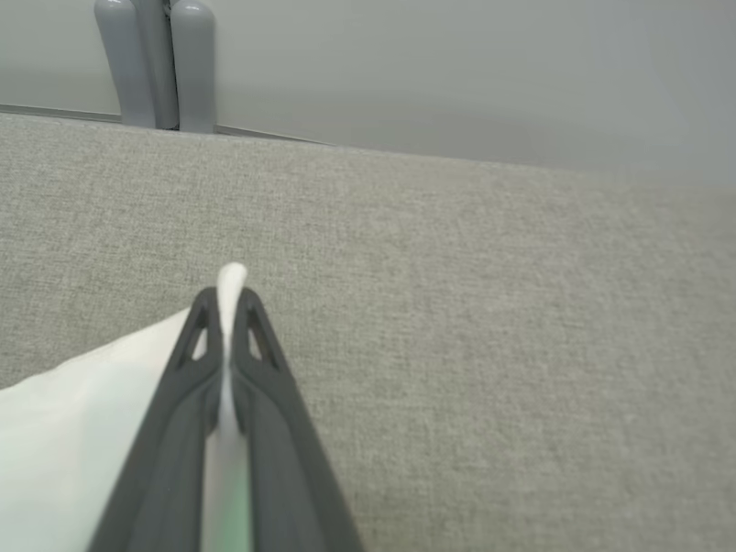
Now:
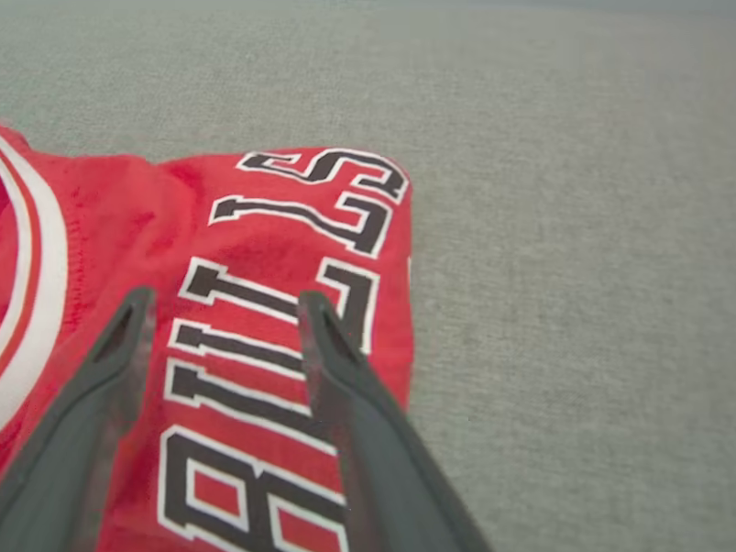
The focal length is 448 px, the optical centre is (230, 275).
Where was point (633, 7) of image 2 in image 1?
[540, 44]
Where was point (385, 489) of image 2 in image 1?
on the gripper
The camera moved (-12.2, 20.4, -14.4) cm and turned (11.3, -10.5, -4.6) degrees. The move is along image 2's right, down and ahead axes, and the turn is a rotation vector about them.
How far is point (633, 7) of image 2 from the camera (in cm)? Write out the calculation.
Match in image 1: (540, 44)
Lens distortion: too large to triangulate
Estimated depth ≈ 48.2 cm
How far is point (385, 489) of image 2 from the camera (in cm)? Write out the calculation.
Match in image 1: it moves with the camera, so can't triangulate
Estimated depth ≈ 6.7 cm
